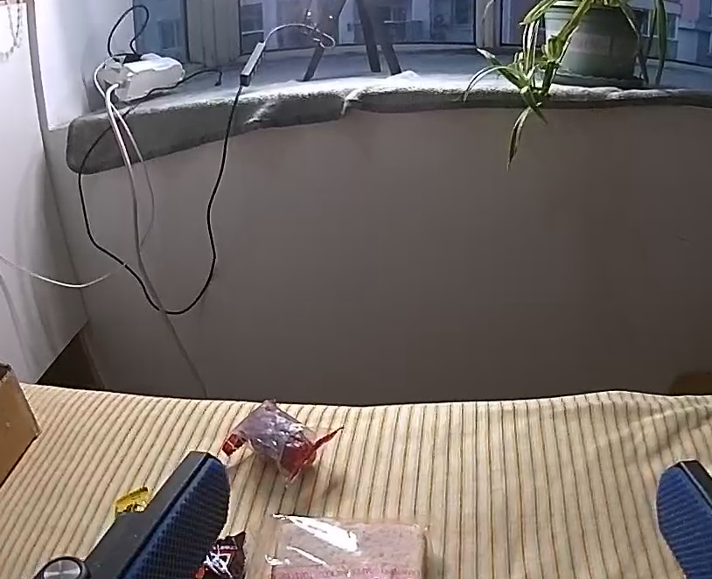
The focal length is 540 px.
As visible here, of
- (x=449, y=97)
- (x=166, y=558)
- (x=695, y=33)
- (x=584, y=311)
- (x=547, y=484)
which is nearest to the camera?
(x=166, y=558)

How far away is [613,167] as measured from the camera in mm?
621

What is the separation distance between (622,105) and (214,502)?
2.153 ft

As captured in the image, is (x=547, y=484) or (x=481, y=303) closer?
(x=547, y=484)

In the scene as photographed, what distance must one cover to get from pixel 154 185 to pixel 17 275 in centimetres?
23.8

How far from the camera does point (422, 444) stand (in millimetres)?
360

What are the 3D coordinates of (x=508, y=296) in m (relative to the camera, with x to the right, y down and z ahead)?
(0.208, 0.009, 0.721)

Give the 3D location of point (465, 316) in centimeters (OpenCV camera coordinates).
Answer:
(15.2, 3.7, 74.0)

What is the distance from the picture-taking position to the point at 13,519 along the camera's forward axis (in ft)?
1.025

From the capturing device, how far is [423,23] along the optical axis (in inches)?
50.25

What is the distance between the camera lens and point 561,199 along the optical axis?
2.133 feet

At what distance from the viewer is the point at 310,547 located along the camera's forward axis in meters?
0.260

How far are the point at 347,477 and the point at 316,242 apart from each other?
0.420 meters

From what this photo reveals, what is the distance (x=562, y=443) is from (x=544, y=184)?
399mm

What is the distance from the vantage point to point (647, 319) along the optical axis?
71.1cm

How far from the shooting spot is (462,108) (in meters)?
0.616

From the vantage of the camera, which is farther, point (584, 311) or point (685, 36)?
point (685, 36)

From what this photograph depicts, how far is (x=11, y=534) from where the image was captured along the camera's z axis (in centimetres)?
29.9

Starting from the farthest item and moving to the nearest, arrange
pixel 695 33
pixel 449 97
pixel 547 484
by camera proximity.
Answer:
1. pixel 695 33
2. pixel 449 97
3. pixel 547 484

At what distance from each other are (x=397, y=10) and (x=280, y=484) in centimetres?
126.8

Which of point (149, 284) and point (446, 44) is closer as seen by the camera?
point (149, 284)

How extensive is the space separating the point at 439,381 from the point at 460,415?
1.374ft

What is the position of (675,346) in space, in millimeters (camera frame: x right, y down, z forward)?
(489, 86, 725)
